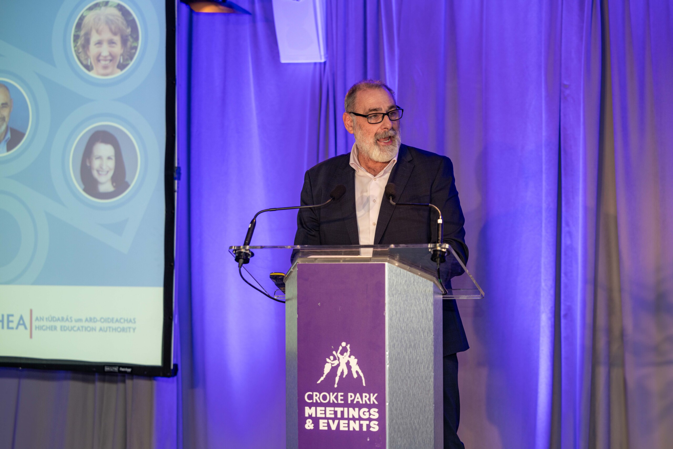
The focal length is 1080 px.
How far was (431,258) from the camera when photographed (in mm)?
2762

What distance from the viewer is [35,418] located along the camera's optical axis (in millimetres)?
6633

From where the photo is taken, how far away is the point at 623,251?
5277mm

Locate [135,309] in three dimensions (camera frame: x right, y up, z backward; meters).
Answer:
(-1.16, -0.49, -6.25)

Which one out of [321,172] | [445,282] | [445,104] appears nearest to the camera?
[445,282]

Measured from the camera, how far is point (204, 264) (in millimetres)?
6449

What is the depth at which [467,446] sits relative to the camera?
567cm

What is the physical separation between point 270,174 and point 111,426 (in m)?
1.77

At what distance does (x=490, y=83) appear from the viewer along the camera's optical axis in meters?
5.78

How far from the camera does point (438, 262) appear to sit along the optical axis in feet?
8.95

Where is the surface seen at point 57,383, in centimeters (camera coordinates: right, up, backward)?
(-171, -98, -661)

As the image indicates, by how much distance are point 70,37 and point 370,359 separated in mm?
4526

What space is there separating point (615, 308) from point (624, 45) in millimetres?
1329

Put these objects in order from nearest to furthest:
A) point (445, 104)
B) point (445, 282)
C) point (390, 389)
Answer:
1. point (390, 389)
2. point (445, 282)
3. point (445, 104)

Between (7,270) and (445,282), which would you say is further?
(7,270)

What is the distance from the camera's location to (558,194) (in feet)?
18.2

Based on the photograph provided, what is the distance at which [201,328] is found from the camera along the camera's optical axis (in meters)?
6.41

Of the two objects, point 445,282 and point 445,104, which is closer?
point 445,282

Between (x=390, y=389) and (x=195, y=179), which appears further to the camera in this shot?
(x=195, y=179)

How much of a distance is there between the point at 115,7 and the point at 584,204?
10.1 feet

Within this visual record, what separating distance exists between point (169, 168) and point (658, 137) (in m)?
2.73

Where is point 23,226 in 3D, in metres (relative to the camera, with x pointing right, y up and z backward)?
(-1.92, -0.01, -6.62)

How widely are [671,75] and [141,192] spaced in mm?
3043
